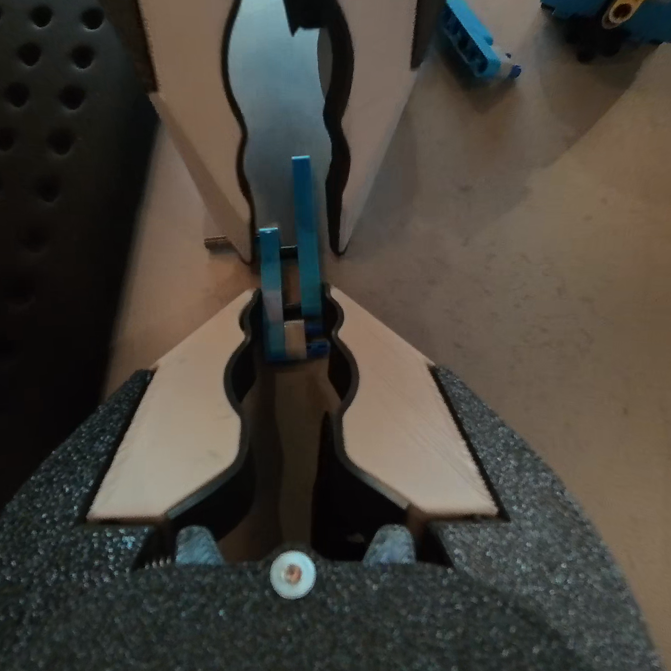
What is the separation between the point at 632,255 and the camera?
165 mm

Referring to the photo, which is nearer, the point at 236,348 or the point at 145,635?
the point at 145,635

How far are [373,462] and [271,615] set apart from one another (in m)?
0.03

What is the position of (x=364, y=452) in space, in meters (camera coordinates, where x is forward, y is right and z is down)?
(0.074, 0.005, 0.022)

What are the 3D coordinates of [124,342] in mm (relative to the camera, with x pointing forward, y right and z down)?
(146, -86, 3)

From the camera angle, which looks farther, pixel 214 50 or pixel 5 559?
pixel 214 50

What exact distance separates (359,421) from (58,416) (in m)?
0.11

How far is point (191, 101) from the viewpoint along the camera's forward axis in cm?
10.2

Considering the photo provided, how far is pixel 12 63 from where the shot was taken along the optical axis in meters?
0.15

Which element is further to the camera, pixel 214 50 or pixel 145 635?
pixel 214 50

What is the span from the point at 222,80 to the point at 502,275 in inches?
4.84

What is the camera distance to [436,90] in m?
0.18

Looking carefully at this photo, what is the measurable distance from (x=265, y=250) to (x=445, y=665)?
0.440 ft

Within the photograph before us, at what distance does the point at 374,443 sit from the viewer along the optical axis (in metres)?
0.08

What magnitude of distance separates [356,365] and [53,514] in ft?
0.22

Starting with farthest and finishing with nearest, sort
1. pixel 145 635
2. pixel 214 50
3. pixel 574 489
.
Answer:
pixel 574 489 > pixel 214 50 > pixel 145 635

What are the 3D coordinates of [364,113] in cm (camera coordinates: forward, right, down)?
(11.7, 0.8, -6.8)

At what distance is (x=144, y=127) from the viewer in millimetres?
164

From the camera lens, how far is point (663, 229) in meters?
0.17

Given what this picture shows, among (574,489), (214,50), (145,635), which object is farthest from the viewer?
(574,489)

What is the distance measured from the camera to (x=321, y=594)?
5.0cm

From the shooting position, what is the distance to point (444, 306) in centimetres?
15.7

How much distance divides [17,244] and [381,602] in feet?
0.55
